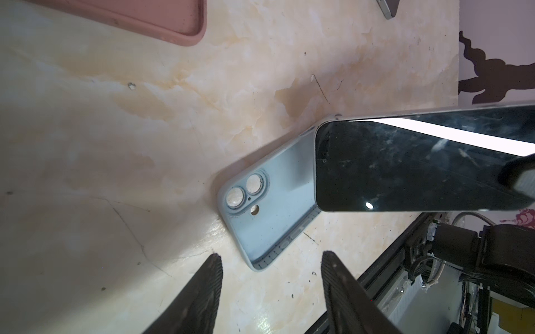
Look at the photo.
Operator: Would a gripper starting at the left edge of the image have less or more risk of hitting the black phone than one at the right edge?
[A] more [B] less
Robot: [B] less
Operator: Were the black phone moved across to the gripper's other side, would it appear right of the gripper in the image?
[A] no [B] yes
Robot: [A] no
